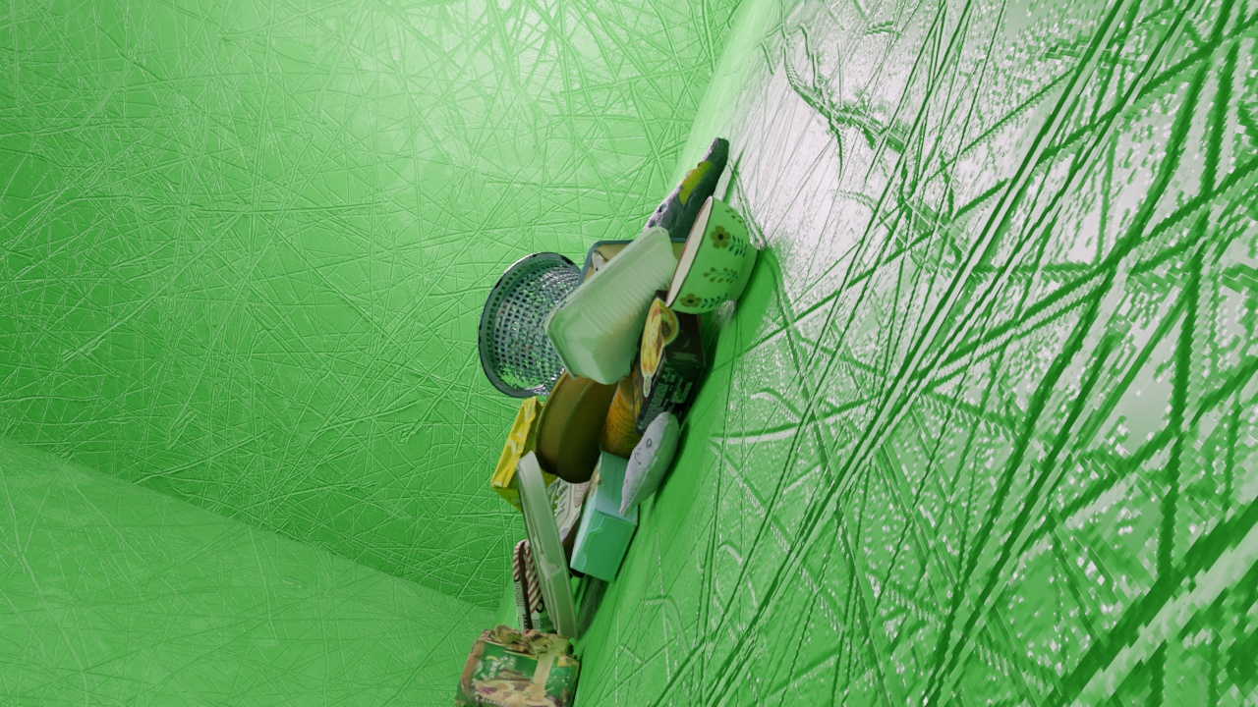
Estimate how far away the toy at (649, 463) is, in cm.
88.3
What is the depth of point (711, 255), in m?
0.83
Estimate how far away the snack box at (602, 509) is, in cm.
101.6
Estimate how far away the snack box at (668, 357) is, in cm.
92.5
